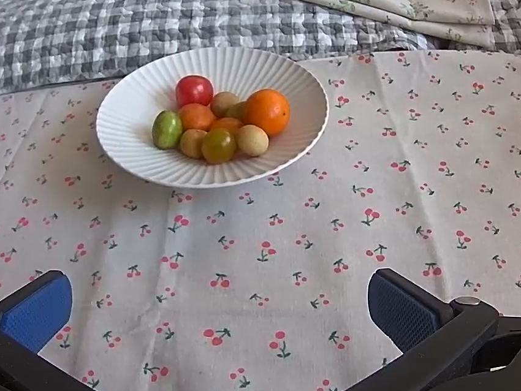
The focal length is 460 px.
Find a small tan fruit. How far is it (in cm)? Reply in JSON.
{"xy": [252, 140], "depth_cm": 38.5}
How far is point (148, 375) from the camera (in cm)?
27.9
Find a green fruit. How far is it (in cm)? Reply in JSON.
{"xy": [167, 129], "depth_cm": 40.9}
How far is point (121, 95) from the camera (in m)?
0.457
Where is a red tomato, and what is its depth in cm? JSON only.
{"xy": [194, 87], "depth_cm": 44.9}
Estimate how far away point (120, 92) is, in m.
0.459
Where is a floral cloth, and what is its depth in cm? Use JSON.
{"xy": [453, 170], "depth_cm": 37.6}
